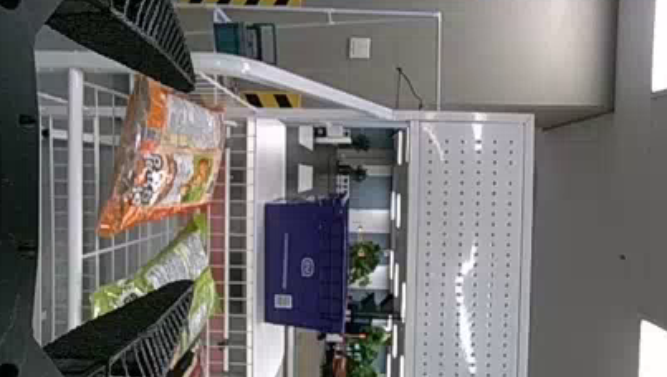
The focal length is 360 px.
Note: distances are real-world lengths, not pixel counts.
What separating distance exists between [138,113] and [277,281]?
1.218 metres

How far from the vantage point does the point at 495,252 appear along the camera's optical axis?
562mm

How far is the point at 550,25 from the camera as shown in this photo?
83.21 inches

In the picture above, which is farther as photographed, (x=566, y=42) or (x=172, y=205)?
(x=566, y=42)

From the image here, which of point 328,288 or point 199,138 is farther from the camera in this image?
point 328,288

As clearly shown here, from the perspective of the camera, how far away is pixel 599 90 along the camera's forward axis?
6.891 feet

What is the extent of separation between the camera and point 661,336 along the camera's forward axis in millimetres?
1728

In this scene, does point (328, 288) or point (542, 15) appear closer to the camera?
point (328, 288)

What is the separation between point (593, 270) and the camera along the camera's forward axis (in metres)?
2.268

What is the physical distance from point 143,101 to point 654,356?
8.118ft

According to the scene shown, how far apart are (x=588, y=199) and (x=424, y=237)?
7.704ft

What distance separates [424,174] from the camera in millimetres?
547

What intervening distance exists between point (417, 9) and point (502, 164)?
1968 mm

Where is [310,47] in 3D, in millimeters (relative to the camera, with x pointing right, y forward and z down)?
(-145, 2233, -886)

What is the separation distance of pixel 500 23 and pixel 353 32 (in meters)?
0.895

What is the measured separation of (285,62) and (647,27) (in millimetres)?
2022

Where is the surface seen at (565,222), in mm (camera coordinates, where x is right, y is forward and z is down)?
(1707, 2596, 250)

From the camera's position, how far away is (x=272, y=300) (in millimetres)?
1466

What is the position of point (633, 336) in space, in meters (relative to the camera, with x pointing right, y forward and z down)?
(1.639, 1.922, 0.811)

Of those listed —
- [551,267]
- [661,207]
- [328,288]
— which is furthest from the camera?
[551,267]

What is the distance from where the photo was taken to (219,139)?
0.463m

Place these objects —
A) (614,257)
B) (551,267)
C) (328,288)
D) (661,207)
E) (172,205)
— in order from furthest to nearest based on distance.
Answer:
(551,267) → (614,257) → (661,207) → (328,288) → (172,205)

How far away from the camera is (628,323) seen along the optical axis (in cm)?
196.0
